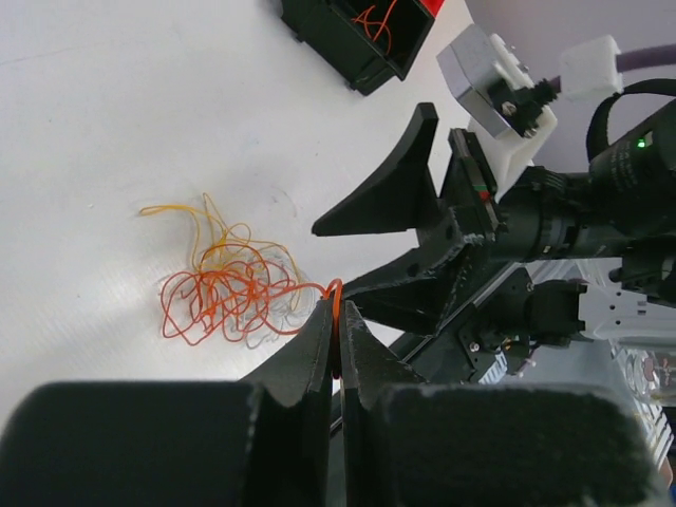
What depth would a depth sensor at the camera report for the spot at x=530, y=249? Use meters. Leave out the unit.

0.252

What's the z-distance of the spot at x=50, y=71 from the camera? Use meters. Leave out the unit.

0.373

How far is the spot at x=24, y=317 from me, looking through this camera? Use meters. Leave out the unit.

0.345

